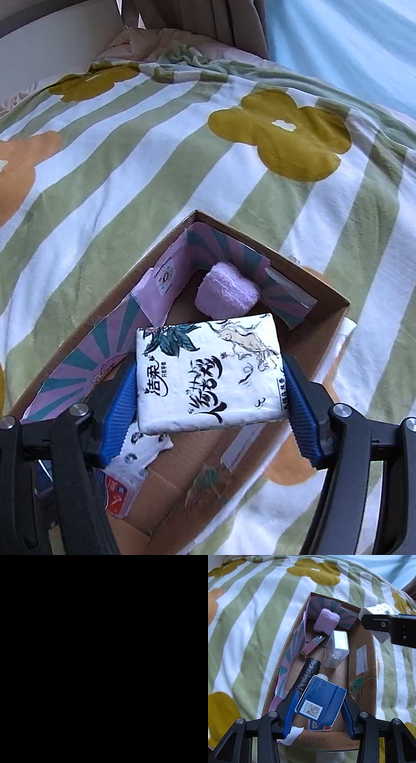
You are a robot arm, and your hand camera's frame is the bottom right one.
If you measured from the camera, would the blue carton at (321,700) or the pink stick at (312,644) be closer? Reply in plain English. Of the blue carton at (321,700) and the pink stick at (312,644), the camera is closer to the blue carton.
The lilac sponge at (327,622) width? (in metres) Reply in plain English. The physical width of the lilac sponge at (327,622) comes out to 0.049 metres.
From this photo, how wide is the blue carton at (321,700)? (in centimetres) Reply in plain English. For the blue carton at (321,700), the width is 3.6 centimetres.
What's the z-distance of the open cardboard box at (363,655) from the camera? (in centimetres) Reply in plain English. The distance from the camera to the open cardboard box at (363,655) is 23.8 centimetres.
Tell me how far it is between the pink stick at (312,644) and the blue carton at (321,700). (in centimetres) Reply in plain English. The distance separating the pink stick at (312,644) and the blue carton at (321,700) is roughly 19.4 centimetres.
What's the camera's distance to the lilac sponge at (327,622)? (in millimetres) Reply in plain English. The lilac sponge at (327,622) sits 268 millimetres from the camera.
